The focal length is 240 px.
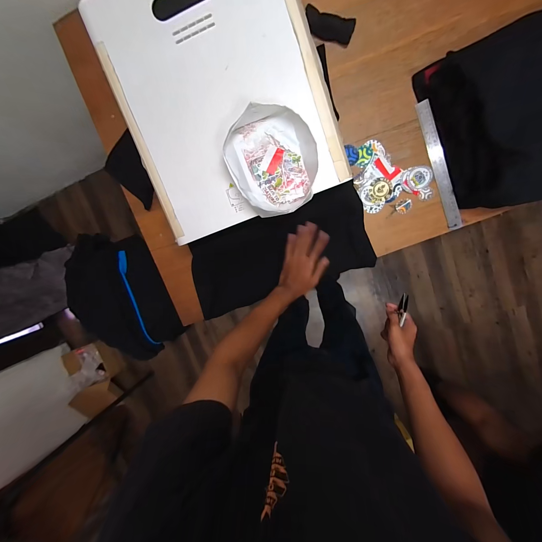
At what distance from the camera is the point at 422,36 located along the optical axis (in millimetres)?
575

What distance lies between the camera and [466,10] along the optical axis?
55.4 centimetres

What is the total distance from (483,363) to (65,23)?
2396mm

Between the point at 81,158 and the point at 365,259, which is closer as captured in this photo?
the point at 365,259

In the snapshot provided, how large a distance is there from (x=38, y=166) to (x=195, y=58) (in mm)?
1255

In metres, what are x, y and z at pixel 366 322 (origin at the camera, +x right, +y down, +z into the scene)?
(0.582, 0.312, 1.464)

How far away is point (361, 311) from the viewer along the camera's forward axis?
1474mm

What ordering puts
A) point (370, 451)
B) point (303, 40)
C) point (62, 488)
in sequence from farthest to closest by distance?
point (62, 488) > point (303, 40) > point (370, 451)

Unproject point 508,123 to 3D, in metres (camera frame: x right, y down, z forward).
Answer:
(0.454, -0.282, 0.460)

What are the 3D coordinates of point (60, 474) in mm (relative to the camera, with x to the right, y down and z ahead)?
(-989, 956, 1115)

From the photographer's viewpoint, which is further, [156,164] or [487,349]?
[487,349]

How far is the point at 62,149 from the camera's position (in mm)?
1342

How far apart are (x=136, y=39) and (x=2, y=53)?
3.550 feet

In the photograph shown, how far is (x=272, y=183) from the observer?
486 millimetres

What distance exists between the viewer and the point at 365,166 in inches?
24.77

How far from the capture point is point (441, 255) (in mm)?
1407

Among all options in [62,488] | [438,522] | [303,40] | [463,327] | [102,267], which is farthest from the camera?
[463,327]

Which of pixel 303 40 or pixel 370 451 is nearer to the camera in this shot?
pixel 370 451

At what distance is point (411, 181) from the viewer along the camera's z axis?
620 mm

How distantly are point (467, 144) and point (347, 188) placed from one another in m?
0.264

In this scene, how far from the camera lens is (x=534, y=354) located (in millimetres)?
1480

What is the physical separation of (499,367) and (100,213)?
108.01 inches

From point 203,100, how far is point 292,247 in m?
0.362
